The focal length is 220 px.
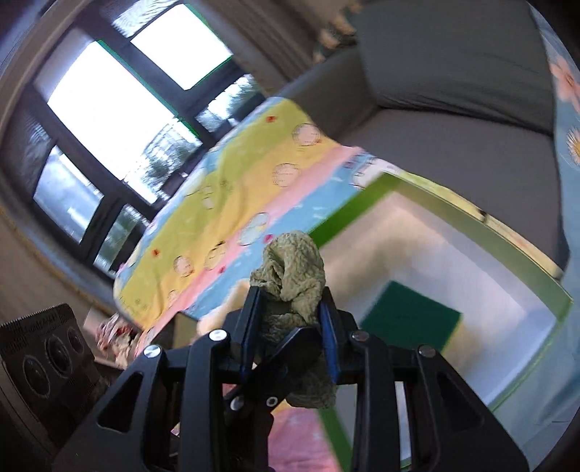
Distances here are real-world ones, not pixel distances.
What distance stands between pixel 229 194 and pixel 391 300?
537 millimetres

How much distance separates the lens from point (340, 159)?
0.499 meters

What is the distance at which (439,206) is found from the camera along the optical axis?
7.72 inches

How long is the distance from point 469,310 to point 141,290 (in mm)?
904

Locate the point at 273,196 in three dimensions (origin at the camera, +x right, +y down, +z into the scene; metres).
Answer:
(-0.050, -0.111, 0.599)

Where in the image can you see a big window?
(108,108)

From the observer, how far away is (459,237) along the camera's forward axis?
0.624ft

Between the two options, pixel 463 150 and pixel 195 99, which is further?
pixel 195 99

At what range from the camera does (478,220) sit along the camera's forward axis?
142 mm

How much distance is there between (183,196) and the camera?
0.654 metres

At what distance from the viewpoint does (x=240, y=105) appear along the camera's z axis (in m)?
1.155

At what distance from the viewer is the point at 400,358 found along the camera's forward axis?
0.068m

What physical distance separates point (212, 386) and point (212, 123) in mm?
1367

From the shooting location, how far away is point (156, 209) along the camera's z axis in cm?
120.4

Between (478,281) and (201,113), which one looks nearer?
(478,281)

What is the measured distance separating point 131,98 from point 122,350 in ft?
4.438

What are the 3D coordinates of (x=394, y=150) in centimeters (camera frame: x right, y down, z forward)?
(22.3, -18.9, 41.7)

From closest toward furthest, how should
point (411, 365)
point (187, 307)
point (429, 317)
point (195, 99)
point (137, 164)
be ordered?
point (411, 365), point (429, 317), point (187, 307), point (195, 99), point (137, 164)
